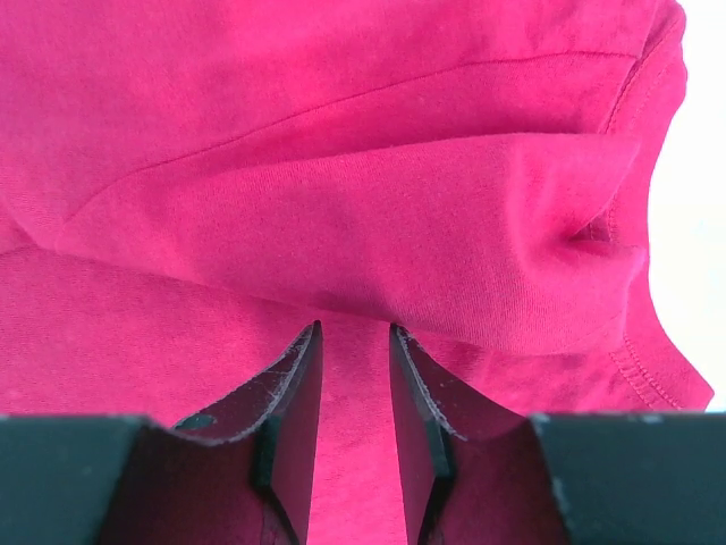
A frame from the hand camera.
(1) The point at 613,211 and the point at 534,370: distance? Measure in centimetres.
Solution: roughly 7.4 cm
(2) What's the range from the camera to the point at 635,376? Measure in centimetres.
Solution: roughly 20.1 cm
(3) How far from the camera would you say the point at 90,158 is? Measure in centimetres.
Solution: roughly 14.0 cm
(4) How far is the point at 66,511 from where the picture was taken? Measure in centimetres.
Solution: roughly 3.0 cm
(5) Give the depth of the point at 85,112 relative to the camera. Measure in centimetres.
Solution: roughly 13.8 cm
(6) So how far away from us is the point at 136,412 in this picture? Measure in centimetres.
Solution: roughly 15.4 cm
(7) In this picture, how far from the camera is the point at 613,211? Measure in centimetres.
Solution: roughly 18.4 cm
